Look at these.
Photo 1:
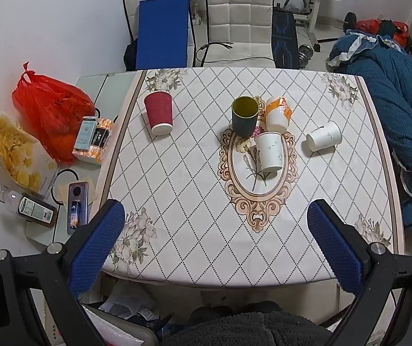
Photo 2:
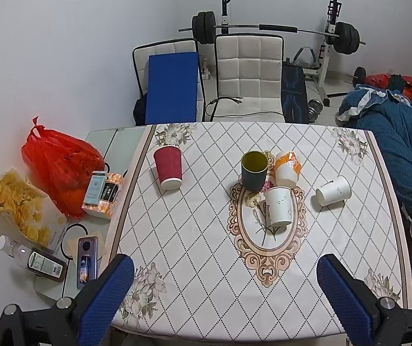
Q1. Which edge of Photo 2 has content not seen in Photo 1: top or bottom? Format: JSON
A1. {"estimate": "top"}

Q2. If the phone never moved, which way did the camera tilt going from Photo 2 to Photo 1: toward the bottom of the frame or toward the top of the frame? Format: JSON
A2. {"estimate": "toward the bottom of the frame"}

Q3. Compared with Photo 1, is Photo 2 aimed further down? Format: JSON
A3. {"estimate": "no"}

